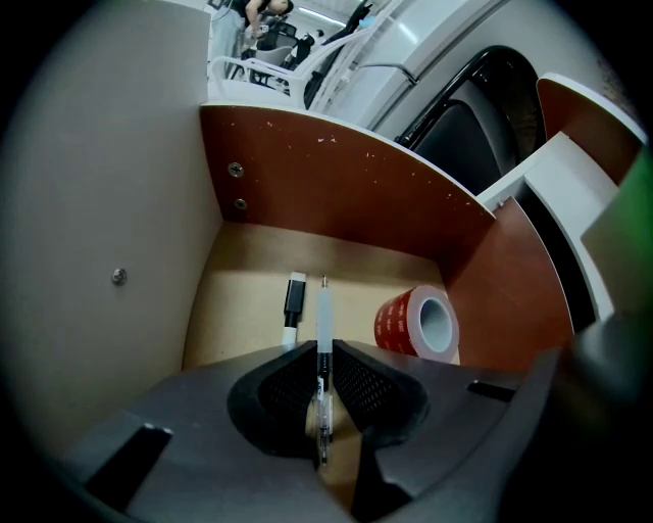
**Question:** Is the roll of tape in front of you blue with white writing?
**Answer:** No, the roll of tape is red with white writing.

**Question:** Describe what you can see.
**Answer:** You are looking down into an open compartment with reddish-brown and grey sides and a light tan bottom. A pen is between your black gripper fingers, with a black-and-white stick-like item to its left and a roll of tape to its right. Beyond the compartment, a black chair and some white furniture are visible.

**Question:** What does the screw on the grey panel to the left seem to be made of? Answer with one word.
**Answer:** Metal

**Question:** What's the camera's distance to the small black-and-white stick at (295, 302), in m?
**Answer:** 0.128

